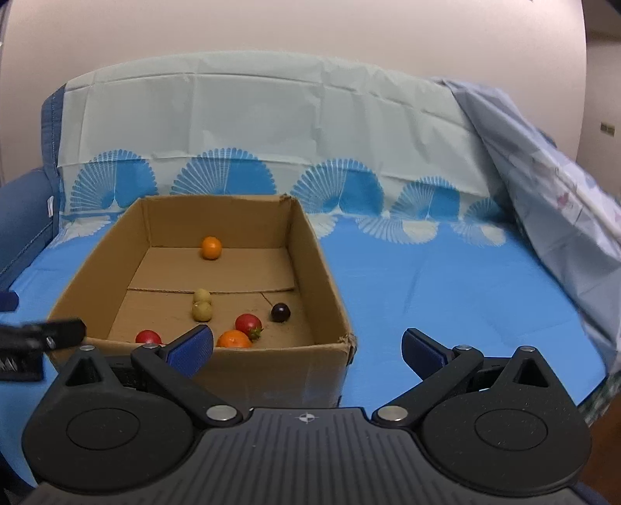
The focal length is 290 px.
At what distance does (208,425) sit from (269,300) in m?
0.359

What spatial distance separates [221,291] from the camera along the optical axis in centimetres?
41.5

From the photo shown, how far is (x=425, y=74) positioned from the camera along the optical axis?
0.792 meters

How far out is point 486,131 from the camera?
0.738 m

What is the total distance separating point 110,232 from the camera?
0.332m

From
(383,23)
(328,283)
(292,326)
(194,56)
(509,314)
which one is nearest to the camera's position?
(328,283)

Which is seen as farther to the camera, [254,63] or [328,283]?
[254,63]

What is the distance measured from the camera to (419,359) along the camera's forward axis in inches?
4.27

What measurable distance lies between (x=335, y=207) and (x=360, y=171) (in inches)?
4.64

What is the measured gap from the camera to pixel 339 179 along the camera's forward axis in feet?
2.413

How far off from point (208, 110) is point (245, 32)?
315 mm

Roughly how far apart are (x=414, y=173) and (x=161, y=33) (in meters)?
0.878

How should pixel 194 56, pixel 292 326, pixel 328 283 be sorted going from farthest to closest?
1. pixel 194 56
2. pixel 292 326
3. pixel 328 283

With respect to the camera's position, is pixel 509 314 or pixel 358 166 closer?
pixel 509 314

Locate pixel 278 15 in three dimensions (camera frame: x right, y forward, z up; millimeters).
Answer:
(-88, 635, 737)

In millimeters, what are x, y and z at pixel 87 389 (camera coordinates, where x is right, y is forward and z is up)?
(-57, 53, -33)

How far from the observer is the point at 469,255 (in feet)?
2.138

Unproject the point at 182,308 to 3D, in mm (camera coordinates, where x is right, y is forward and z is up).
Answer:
(-175, 376, -66)

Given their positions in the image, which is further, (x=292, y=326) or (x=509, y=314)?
(x=509, y=314)

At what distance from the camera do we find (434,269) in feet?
1.885

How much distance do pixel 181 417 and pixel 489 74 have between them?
1330 millimetres

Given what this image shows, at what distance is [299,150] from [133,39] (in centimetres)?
65.7

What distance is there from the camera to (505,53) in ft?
2.537
